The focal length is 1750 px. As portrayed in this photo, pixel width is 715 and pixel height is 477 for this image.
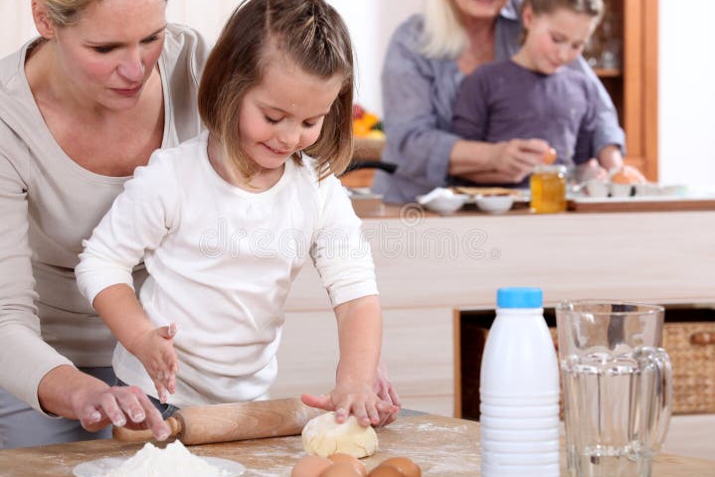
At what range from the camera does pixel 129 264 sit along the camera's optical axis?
7.28ft

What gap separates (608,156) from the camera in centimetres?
548

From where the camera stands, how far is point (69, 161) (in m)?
2.53

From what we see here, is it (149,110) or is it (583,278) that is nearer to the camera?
(149,110)

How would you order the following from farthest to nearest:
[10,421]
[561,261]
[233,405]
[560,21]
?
[560,21]
[561,261]
[10,421]
[233,405]

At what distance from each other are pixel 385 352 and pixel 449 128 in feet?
4.57

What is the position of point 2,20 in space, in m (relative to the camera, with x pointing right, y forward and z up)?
(-0.98, 4.83, 0.60)

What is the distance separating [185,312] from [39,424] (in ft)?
1.47

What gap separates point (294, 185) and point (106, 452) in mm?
579

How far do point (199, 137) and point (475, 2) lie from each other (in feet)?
11.2

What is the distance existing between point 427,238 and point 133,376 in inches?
78.3

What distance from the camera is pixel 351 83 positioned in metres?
2.35

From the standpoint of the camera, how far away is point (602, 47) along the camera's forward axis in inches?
301

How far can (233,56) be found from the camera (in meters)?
2.27

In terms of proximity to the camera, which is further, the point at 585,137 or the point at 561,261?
the point at 585,137

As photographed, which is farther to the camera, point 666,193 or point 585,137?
point 585,137

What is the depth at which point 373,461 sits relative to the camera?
183cm

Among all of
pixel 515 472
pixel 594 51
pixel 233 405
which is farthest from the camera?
pixel 594 51

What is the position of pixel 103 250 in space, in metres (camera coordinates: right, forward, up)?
(-0.32, 2.19, -0.02)

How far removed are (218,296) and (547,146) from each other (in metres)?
2.77

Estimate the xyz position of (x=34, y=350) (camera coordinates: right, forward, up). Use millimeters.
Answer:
(-390, 2108, -135)

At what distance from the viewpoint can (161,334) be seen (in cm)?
193

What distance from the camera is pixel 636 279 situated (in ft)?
14.6
